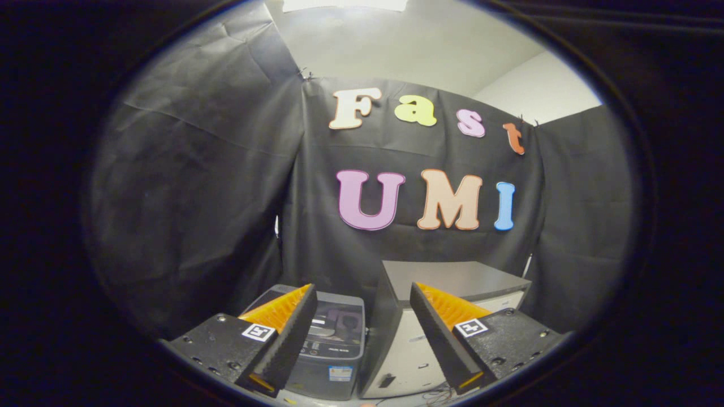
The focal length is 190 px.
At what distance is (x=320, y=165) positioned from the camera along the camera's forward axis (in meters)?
0.83

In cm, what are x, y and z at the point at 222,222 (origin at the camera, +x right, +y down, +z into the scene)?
(-39.9, 3.6, 39.5)

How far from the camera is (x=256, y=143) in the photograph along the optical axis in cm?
51.6

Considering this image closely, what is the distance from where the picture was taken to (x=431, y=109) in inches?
32.12

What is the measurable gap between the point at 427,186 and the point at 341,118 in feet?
1.85

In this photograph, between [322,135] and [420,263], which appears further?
[322,135]

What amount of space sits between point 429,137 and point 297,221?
0.77m

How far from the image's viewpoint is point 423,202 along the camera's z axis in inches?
31.24

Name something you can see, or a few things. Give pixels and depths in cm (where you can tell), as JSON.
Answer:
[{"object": "small grey washing machine", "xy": [331, 345], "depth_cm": 36.7}, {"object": "white ceiling", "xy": [408, 46]}, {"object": "taller grey cabinet", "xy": [446, 282], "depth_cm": 39.0}]

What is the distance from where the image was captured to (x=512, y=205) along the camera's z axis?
0.79 meters

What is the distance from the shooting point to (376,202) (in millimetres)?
819

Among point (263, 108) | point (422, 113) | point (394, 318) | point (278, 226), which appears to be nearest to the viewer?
point (394, 318)

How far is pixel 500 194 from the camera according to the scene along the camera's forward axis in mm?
790

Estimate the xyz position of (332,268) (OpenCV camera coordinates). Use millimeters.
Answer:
(-161, 310, 820)

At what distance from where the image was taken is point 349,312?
0.55 metres

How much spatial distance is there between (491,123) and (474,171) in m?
0.44

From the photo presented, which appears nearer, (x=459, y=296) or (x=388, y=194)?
(x=459, y=296)

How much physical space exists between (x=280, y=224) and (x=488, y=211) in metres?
0.99
